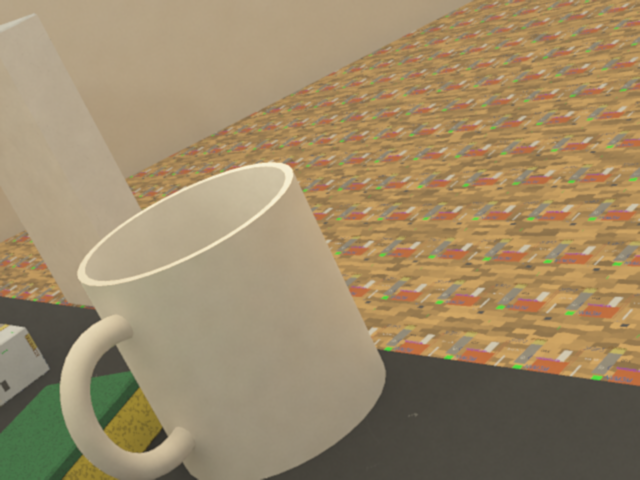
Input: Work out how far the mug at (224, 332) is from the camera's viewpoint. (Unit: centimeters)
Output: approximately 37.0 cm
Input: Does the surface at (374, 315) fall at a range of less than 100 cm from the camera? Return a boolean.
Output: false
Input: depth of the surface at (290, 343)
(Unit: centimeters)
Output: approximately 37.9 cm
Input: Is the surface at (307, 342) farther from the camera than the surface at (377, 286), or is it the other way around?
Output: the surface at (377, 286)
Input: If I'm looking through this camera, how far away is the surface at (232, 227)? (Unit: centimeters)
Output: approximately 44.7 cm
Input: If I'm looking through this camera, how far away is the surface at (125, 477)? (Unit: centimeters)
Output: approximately 37.5 cm
